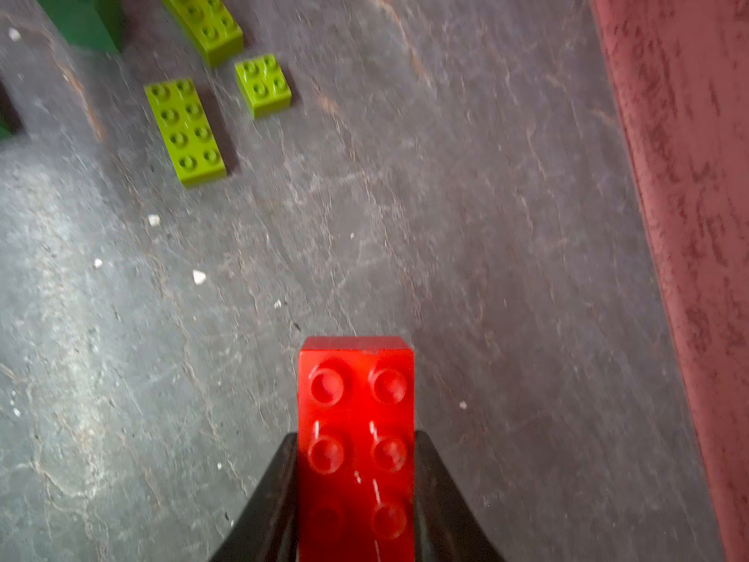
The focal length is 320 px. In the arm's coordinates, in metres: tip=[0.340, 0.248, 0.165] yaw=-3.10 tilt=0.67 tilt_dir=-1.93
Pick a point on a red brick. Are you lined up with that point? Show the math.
Red brick: pixel (355, 413)
Going straight down, the gripper lands at: (351, 454)
Error right in the image: about -0.003 m
Error up in the image: about 0.014 m
Image right, in the arm's axes = (cos(yaw), sin(yaw)) = (cos(-3.10), sin(-3.10)) = (-0.999, -0.042)
Image up, in the arm's axes = (-sin(yaw), cos(yaw)) = (0.042, -0.999)
Move = error right * image right + error up * image up = -0.003 * (-0.999, -0.042) + 0.014 * (0.042, -0.999) = (0.004, -0.014) m
Goal = tip + move = (0.340, 0.248) + (0.004, -0.014) = (0.344, 0.234) m
Distance to move = sqrt(0.004^2 + (-0.014)^2) = 0.015 m
Lined up (within 0.02 m)? 0.015 < 0.02, so yes
